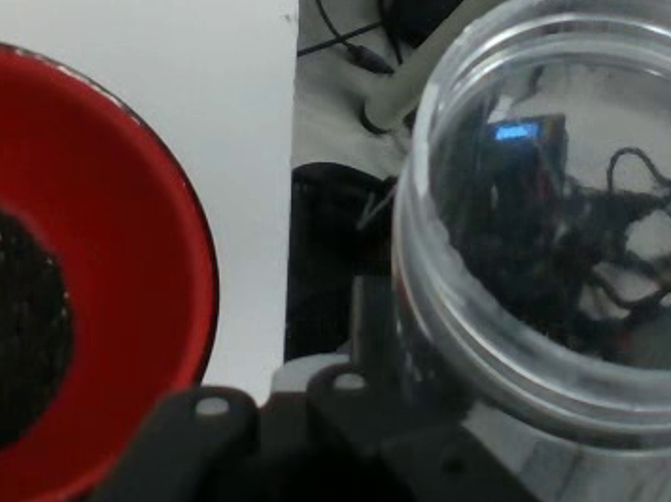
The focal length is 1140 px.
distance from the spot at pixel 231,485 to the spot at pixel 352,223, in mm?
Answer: 877 millimetres
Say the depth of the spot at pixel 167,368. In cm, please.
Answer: 35.7 centimetres
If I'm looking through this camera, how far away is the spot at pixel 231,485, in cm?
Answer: 13.7 centimetres
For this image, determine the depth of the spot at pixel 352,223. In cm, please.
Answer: 101.2 centimetres
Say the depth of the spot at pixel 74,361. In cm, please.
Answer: 39.1 centimetres
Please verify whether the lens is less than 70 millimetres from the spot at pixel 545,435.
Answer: No
